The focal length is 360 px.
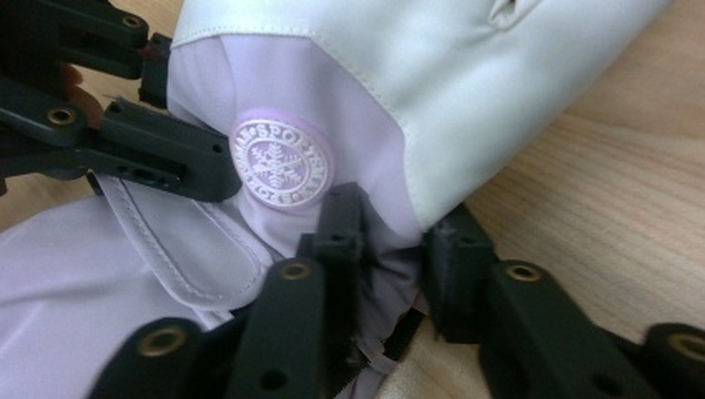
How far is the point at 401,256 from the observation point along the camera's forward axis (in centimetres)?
9.2

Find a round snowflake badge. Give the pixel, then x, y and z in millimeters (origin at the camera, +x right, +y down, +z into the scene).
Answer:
(280, 162), at (-18, -10, 91)

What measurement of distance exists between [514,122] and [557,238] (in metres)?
0.05

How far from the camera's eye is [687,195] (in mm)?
104

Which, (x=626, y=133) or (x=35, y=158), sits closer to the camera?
(x=35, y=158)

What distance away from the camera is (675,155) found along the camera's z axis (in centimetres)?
10.8

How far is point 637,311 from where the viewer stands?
10.0cm

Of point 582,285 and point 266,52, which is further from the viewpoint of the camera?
point 582,285

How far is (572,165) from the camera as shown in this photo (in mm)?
116

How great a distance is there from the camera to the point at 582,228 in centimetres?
11.0

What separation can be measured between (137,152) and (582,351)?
3.80 inches

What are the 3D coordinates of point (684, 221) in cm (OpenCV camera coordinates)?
(9.5, 0.6, 10.3)

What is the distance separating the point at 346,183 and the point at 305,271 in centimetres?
3.3

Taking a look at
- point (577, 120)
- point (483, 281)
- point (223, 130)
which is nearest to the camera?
point (483, 281)

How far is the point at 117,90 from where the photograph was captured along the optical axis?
0.640 ft

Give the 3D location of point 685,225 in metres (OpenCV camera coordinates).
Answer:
(0.096, 0.007, 0.102)

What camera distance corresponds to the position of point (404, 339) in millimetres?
103
